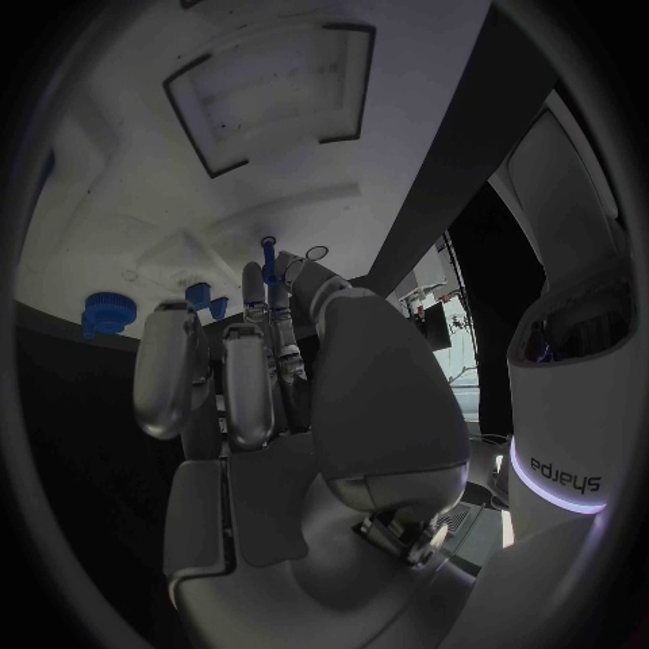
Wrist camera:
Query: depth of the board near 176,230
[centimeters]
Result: Maybe 9.3 cm.
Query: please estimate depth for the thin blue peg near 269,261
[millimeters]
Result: The camera is 132 mm from the thin blue peg near 269,261.
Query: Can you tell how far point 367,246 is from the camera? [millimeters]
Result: About 199 mm.
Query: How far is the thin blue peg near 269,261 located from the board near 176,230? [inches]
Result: It's about 2.8 in.
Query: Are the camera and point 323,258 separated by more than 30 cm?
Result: no
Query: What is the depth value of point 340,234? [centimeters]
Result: The camera is 15.9 cm from point 340,234.
